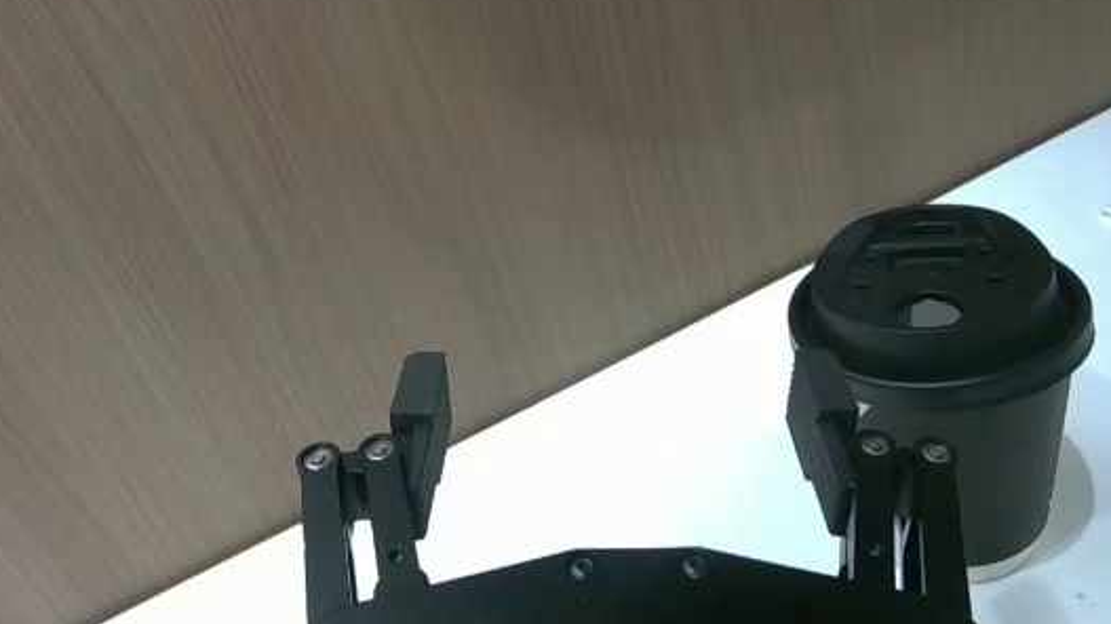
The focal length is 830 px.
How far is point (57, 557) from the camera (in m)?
0.354
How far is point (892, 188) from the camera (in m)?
0.498
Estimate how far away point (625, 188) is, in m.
0.419
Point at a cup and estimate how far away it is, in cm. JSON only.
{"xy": [956, 325], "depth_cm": 23.2}
